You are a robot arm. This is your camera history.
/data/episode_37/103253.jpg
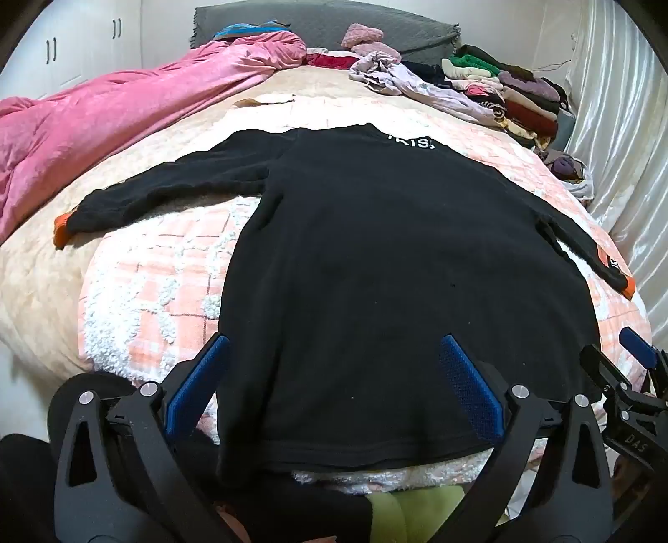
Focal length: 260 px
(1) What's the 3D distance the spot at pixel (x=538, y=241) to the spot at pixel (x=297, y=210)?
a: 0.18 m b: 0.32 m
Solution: b: 0.32 m
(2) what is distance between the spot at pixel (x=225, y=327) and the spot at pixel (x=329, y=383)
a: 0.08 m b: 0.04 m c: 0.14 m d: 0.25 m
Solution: a: 0.08 m
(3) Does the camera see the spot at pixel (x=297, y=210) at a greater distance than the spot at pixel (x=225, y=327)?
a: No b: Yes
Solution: b: Yes
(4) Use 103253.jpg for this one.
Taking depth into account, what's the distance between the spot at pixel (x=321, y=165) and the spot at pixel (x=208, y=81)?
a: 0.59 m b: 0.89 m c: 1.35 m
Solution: a: 0.59 m
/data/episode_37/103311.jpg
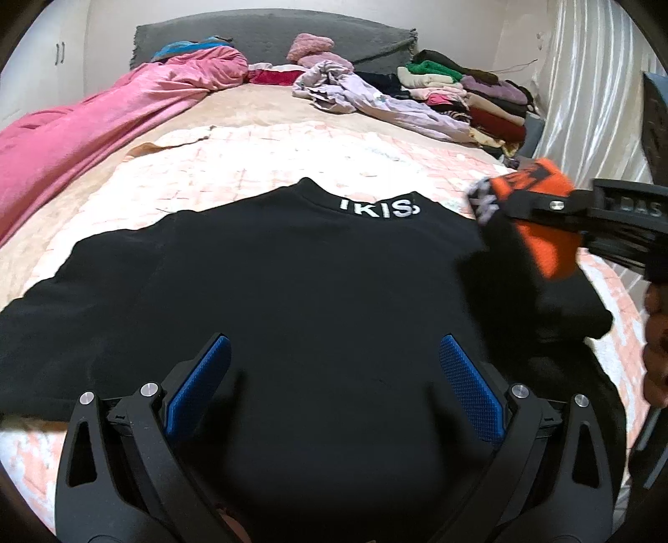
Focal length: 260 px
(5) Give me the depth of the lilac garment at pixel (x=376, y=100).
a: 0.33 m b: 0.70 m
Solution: b: 0.70 m
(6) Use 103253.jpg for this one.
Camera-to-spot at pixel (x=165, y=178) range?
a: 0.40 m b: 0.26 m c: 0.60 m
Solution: b: 0.26 m
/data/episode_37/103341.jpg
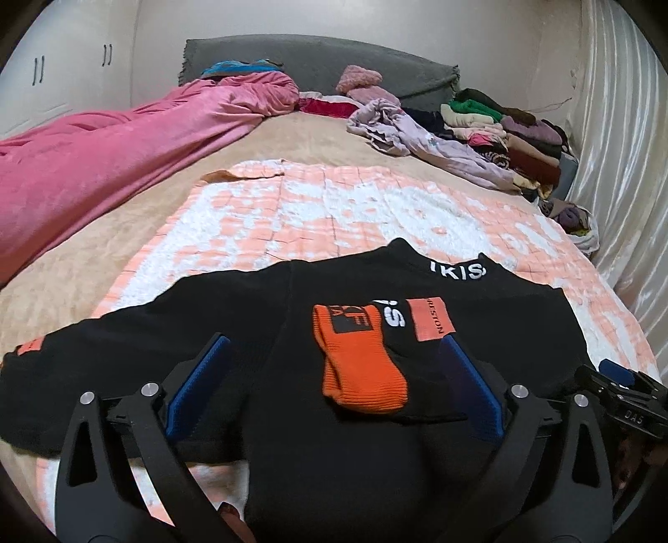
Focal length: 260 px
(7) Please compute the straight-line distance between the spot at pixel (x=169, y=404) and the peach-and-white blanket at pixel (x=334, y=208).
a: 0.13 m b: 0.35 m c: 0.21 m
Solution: b: 0.35 m
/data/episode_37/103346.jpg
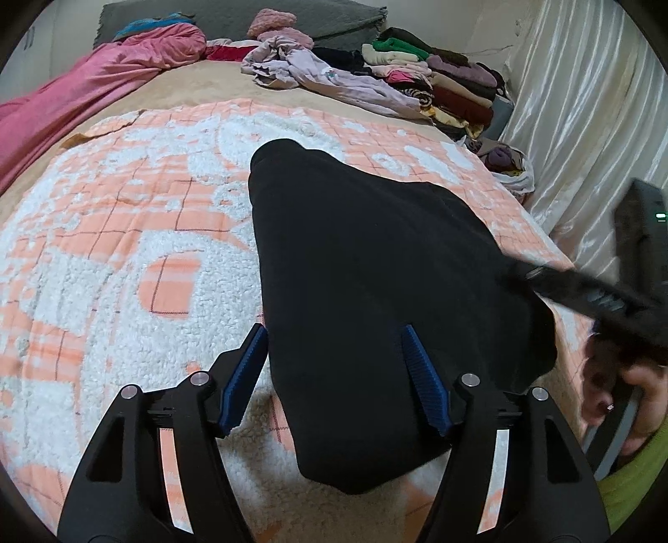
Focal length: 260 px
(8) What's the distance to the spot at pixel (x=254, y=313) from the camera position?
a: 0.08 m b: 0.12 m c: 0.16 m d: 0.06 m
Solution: c: 0.16 m
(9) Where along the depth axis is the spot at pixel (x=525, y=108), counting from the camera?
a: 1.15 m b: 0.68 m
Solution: a: 1.15 m
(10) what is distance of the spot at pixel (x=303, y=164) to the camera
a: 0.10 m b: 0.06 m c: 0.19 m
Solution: c: 0.19 m
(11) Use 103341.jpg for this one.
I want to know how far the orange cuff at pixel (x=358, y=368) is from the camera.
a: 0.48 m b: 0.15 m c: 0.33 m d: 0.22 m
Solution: b: 0.15 m
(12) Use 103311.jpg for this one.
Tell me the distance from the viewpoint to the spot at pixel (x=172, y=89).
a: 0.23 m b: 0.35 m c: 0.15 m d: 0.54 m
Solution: d: 0.54 m
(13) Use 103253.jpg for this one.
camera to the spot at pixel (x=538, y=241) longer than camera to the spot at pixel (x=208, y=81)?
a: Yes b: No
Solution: b: No
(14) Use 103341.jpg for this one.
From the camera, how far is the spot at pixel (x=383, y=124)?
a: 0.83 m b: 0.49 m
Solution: a: 0.83 m
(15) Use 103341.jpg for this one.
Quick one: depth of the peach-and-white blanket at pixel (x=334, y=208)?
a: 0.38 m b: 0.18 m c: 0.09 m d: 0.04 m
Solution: a: 0.38 m
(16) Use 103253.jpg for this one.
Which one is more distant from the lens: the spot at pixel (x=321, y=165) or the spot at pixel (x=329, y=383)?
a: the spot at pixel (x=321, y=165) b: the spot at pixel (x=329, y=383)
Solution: a: the spot at pixel (x=321, y=165)
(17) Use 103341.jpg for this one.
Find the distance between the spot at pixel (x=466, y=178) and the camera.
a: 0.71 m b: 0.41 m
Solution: a: 0.71 m
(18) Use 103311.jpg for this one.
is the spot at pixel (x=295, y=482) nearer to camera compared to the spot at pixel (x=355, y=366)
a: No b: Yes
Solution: b: Yes
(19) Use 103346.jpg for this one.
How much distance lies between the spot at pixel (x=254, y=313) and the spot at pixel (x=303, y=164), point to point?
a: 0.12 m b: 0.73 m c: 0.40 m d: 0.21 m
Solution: a: 0.12 m
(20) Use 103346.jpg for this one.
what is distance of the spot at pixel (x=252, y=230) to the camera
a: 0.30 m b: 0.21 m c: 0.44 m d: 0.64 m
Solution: b: 0.21 m
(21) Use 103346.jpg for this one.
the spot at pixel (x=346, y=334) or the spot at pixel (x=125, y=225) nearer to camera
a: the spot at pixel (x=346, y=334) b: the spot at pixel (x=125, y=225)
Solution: a: the spot at pixel (x=346, y=334)
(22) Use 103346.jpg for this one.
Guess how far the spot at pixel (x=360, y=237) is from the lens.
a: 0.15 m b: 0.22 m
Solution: a: 0.15 m
